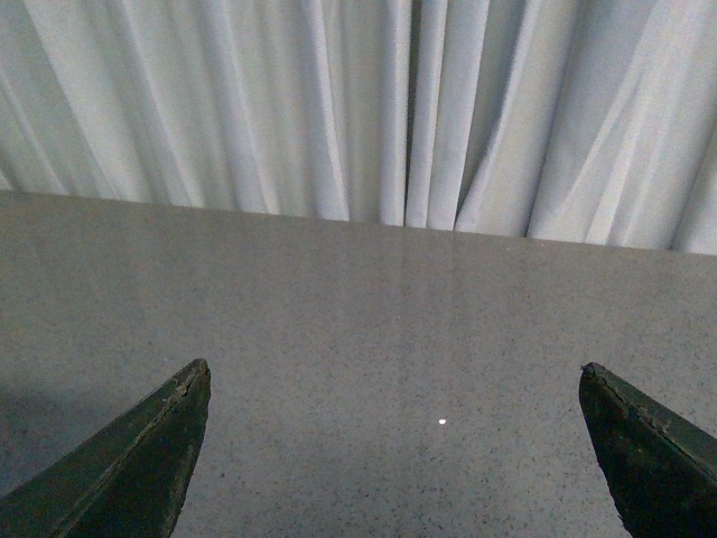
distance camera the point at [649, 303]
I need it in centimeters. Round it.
Approximately 50 centimeters.

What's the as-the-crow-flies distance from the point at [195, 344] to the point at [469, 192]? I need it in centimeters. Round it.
Approximately 41 centimeters.

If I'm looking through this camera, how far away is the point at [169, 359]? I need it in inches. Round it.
Approximately 18 inches.

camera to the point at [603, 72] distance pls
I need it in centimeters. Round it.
Approximately 48 centimeters.

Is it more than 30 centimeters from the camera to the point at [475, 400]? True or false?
True.

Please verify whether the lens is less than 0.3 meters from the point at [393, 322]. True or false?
False.

